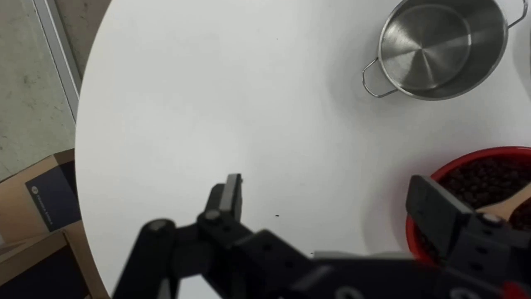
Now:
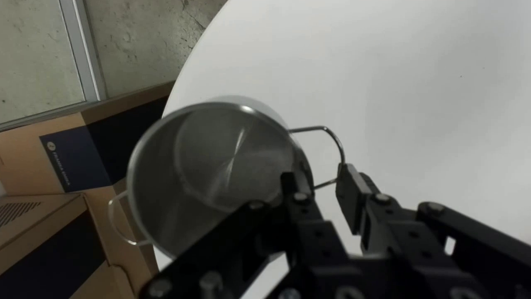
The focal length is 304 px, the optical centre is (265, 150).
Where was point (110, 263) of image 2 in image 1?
[93, 297]
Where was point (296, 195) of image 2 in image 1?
on the gripper
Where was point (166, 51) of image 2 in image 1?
hidden
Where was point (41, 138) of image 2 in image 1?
[26, 184]
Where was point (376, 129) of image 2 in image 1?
[233, 100]
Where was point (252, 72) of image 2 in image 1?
[131, 74]
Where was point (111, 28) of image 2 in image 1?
hidden
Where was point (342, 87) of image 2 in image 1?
[198, 70]
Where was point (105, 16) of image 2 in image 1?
hidden
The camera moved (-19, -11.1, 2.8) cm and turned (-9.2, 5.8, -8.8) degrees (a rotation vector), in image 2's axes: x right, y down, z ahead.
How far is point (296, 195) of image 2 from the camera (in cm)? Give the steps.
In image 1: it moves with the camera, so can't triangulate
Depth ≈ 13.1 cm
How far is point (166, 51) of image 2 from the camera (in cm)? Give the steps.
In image 1: hidden, so can't triangulate
Depth ≈ 119.4 cm
